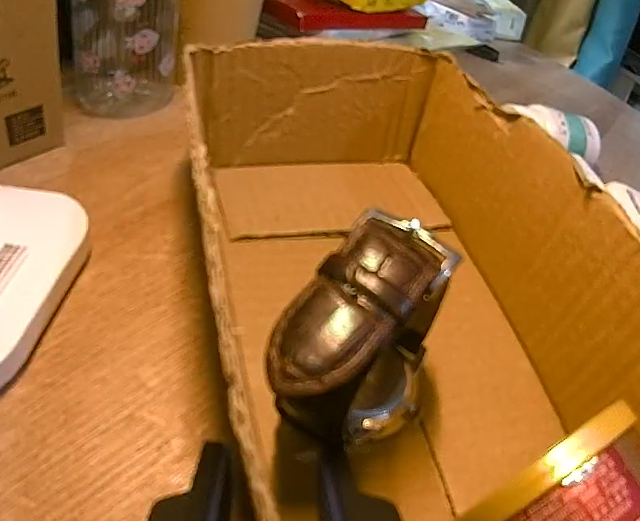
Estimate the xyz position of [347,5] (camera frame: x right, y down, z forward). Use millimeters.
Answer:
(31, -248, 429)

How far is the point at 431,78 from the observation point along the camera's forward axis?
0.231 meters

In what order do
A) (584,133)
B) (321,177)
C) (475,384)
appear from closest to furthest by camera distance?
(475,384) < (321,177) < (584,133)

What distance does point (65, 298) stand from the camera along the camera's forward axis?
0.526 ft

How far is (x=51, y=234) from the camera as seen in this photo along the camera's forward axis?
16.5 centimetres

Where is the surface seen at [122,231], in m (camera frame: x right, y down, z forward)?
(-0.082, -0.014, 0.193)

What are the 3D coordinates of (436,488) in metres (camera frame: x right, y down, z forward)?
(0.036, 0.066, 0.131)

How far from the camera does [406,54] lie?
0.723ft

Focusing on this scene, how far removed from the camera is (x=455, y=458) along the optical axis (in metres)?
0.139

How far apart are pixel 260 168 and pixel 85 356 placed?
0.417 feet

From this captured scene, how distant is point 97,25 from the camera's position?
0.745 ft

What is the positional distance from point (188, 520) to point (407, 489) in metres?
0.072

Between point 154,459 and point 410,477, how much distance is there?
7.5 centimetres

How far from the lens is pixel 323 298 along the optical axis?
9.6 centimetres

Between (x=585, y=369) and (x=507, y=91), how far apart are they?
14.71 inches

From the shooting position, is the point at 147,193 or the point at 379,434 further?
the point at 147,193

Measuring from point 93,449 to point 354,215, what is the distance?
144 mm

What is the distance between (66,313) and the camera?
0.509 ft

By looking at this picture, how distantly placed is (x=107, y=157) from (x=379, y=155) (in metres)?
0.140

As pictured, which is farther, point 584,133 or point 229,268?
point 584,133

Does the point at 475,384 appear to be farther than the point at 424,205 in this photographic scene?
No

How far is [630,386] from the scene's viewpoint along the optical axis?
12.8 cm

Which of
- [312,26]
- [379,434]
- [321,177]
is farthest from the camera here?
[312,26]
